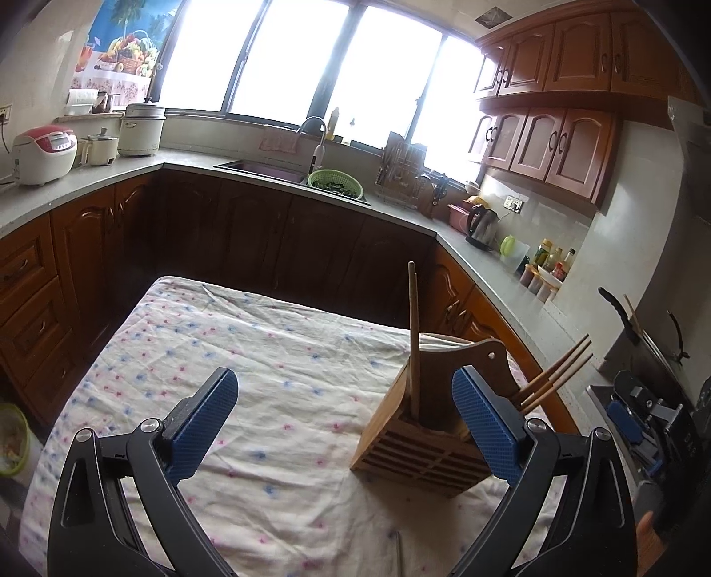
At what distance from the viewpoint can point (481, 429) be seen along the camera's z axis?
0.264ft

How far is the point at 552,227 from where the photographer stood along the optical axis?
3.632ft

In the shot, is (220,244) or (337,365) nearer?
(337,365)

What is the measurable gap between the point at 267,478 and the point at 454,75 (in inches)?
94.04

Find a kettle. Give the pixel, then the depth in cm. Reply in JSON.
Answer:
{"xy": [481, 224], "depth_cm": 133.5}

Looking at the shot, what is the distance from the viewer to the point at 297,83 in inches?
59.24

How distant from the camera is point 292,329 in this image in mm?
438

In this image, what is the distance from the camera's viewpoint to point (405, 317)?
1.416 metres

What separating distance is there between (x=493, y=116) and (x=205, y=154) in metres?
1.886

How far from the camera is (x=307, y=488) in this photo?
0.748ft

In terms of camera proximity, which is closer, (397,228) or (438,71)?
(397,228)

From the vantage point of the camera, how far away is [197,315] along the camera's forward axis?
39.1 cm

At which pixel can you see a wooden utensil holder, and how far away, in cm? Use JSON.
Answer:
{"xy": [421, 439], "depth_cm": 21.1}

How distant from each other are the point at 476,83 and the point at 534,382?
200.1 cm

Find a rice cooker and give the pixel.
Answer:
(44, 152)

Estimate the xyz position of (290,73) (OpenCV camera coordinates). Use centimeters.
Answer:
(-36.1, -153.2, 146.0)

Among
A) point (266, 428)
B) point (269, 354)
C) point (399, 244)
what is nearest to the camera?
point (266, 428)

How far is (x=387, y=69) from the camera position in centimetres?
146.4

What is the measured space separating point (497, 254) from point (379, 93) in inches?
53.44

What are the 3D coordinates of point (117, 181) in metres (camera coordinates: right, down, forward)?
(-0.897, -0.440, 0.755)

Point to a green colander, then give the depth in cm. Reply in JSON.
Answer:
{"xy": [336, 177], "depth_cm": 148.7}
